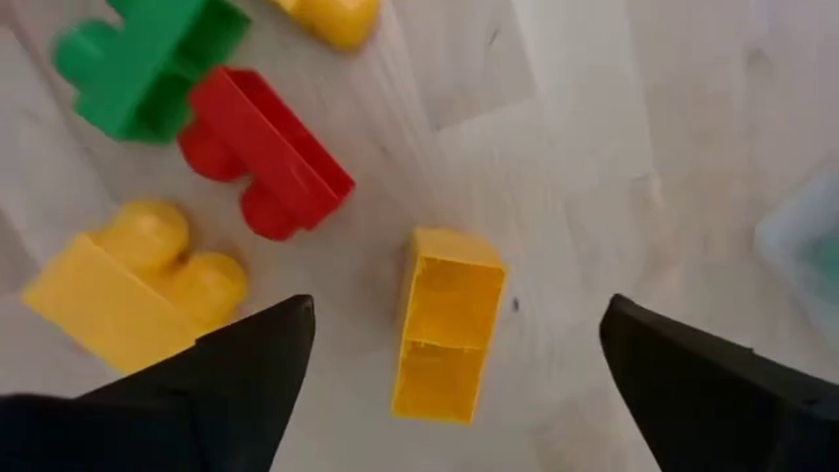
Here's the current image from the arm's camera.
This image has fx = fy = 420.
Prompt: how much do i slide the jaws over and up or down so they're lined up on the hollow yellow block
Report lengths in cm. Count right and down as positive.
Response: [-0.1, 3.0]

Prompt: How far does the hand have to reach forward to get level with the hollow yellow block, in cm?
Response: 4.2

